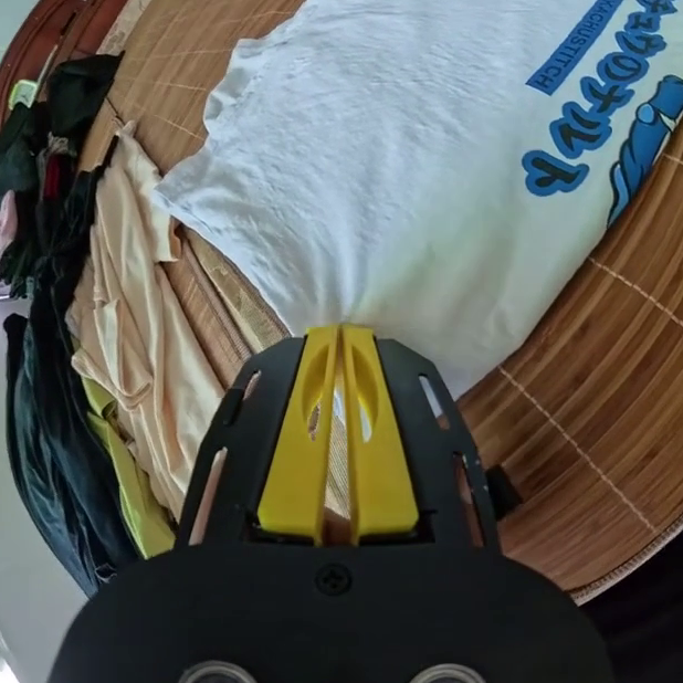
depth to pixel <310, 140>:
30.5 cm.
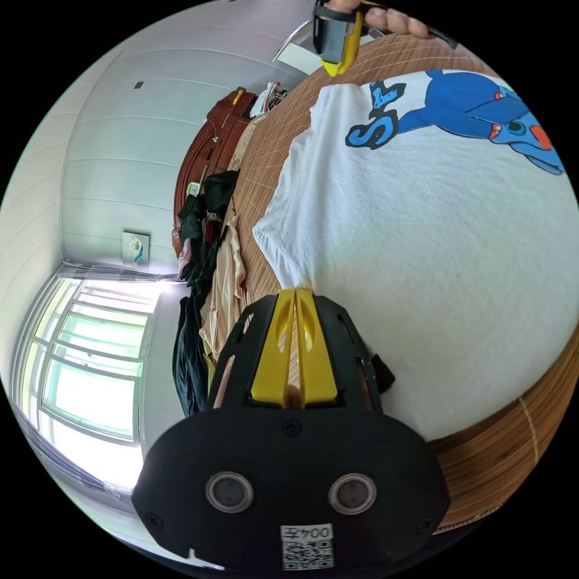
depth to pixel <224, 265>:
77.1 cm.
